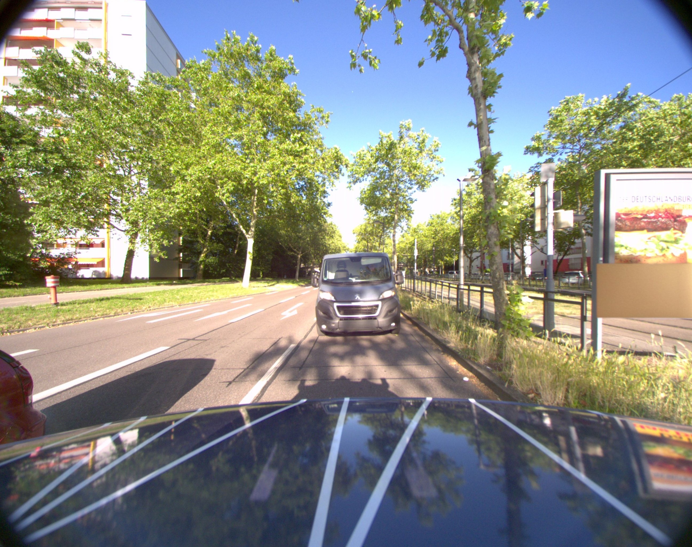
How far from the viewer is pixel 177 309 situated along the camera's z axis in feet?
41.4

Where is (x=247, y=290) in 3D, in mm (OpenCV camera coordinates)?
(-8628, 1274, 20914)

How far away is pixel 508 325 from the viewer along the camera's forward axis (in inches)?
161

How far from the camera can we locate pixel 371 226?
3073 cm

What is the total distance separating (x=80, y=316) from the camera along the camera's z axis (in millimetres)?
9321

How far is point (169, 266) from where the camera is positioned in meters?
39.2

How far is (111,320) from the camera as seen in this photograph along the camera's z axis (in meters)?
9.75

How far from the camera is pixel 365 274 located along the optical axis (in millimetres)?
7553

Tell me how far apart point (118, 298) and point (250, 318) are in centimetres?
885

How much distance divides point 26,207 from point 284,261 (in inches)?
1623

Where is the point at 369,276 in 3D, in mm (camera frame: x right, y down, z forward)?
(650, 13, 7265)

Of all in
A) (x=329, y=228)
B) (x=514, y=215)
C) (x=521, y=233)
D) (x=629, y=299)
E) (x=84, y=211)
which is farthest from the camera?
(x=329, y=228)

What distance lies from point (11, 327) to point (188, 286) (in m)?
14.5

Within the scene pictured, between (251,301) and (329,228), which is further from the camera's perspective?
(329,228)

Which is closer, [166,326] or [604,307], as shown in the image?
[604,307]

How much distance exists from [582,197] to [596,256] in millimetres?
21159

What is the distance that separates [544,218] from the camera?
5.66 m

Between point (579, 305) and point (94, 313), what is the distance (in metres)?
15.0

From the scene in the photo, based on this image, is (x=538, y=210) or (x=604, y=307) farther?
(x=538, y=210)

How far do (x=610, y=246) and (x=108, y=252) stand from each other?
1896 inches

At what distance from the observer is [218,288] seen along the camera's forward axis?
65.9 feet

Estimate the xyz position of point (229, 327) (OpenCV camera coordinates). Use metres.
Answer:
(-4.00, 1.75, 8.26)

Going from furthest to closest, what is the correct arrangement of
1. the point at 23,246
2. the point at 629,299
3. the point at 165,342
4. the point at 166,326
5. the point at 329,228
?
the point at 329,228 → the point at 23,246 → the point at 166,326 → the point at 165,342 → the point at 629,299
